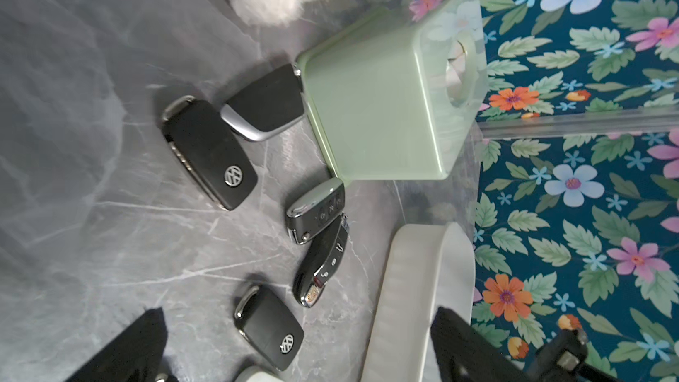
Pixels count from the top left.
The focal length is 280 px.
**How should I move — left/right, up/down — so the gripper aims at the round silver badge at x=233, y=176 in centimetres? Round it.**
4cm left and 0cm up

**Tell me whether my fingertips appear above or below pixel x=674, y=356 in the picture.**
Above

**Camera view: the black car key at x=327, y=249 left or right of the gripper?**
Right

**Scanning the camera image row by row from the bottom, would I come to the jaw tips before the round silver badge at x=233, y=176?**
Yes

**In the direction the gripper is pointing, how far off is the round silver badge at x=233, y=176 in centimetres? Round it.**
About 9cm

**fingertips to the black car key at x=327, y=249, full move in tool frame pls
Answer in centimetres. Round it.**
2cm right, 8cm down and 12cm forward

